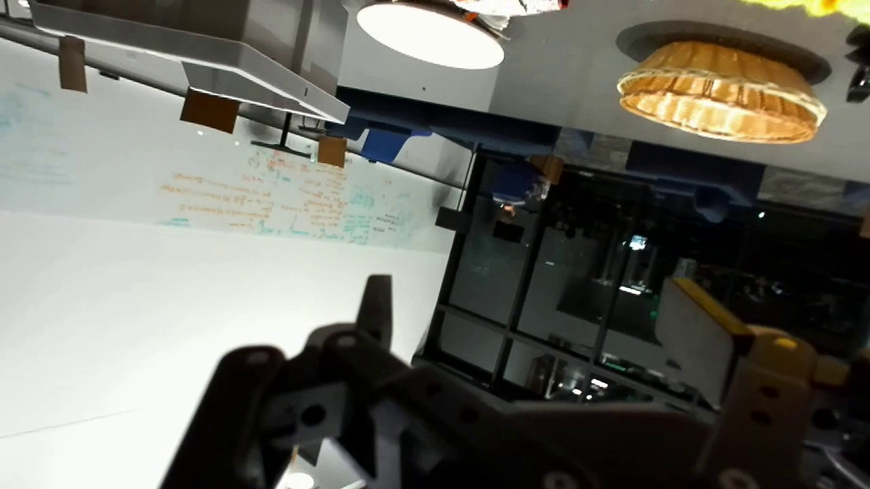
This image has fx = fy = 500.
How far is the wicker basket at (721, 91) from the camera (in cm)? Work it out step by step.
True size ≈ 21.4 cm
Edge pixels: (631, 71), (824, 117)
Apparent size = sqrt((824 - 631)^2 + (117 - 71)^2) = 198 px
Distance from the camera = focal length * true size / apparent size = 500 * 21.4 / 198 = 54.0 cm
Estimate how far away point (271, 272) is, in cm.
434.9
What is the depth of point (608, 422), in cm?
9.3
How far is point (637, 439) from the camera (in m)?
0.09
